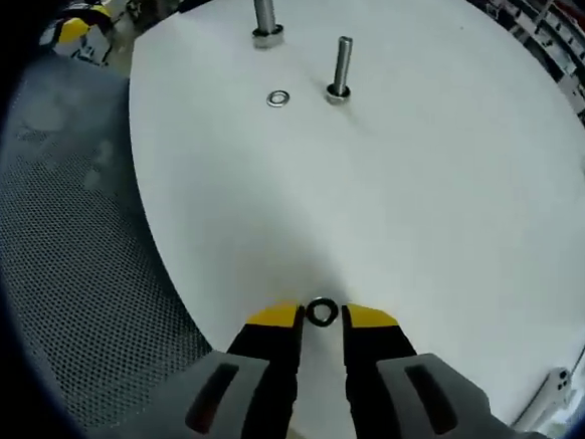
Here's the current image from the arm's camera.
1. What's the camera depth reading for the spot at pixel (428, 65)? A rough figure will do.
16 centimetres.
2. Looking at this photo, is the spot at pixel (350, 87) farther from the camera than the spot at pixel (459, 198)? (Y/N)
Y.
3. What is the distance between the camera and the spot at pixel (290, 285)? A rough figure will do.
13 centimetres.
